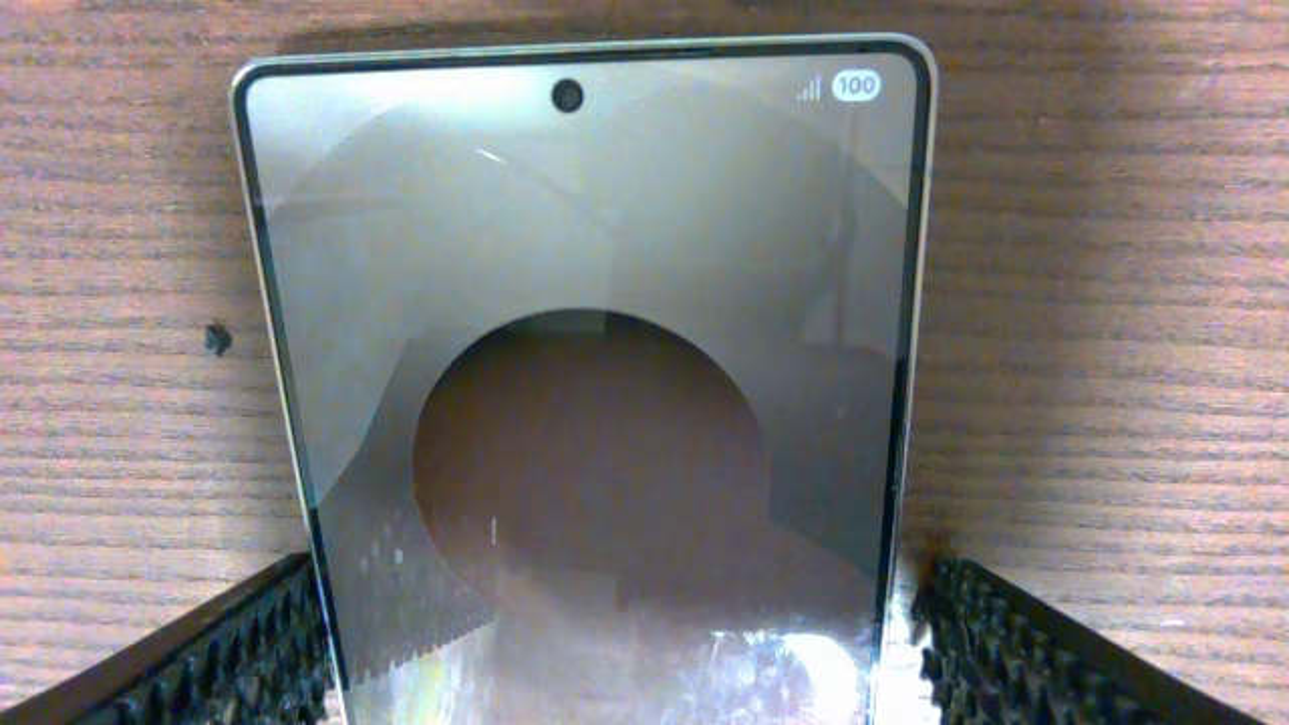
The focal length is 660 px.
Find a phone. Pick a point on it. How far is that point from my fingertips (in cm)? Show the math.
Where the fingertips would meet: at (644, 595), depth ≈ 9.5 cm
Phone: at (589, 232), depth ≈ 7.5 cm
Forward = object depth − fingertip depth = 7.5 − 9.5 = -2.0 cm
Right of the fingertips ≈ -0.6 cm
Down from the fingertips ≈ -4.9 cm
Straight-line distance = √(forward² + right² + down²) = √((-2.0)² + (-0.6)² + (-4.9)²) = 5.3 cm
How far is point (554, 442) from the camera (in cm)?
8.4
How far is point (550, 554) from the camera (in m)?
0.09
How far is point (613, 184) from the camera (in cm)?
7.3
